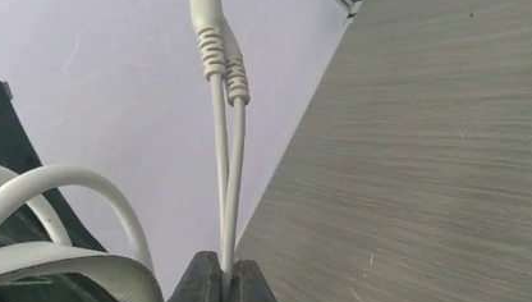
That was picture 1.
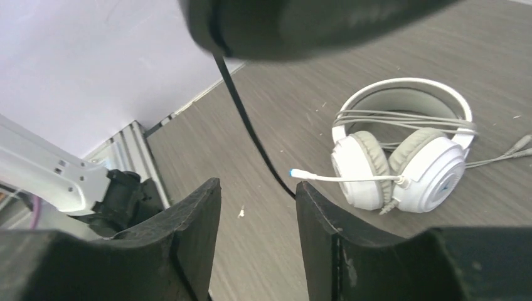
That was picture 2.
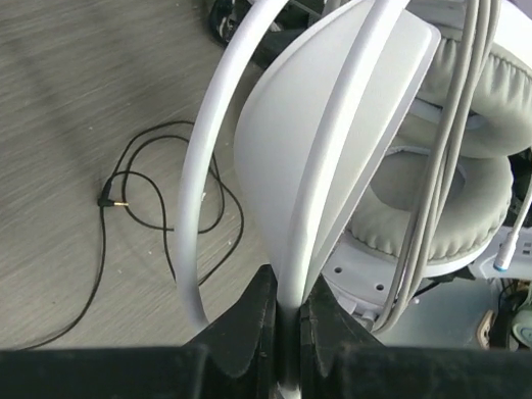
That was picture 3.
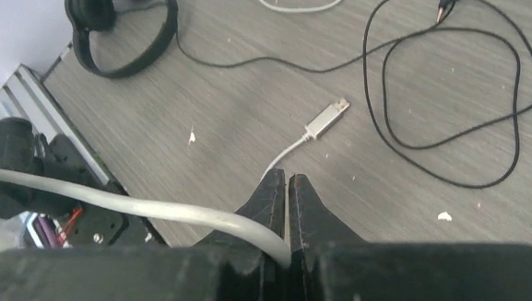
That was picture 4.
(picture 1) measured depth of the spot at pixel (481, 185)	48.8 cm.
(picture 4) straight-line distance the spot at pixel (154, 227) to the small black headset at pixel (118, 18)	34.2 cm.
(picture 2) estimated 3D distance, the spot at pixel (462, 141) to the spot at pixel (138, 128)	65.0 cm.
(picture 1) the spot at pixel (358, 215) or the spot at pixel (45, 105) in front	The spot at pixel (358, 215).
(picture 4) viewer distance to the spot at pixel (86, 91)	58.6 cm.
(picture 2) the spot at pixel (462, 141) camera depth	32.1 cm.
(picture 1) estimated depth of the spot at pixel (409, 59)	66.0 cm.
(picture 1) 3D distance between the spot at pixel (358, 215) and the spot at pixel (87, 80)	38.6 cm.
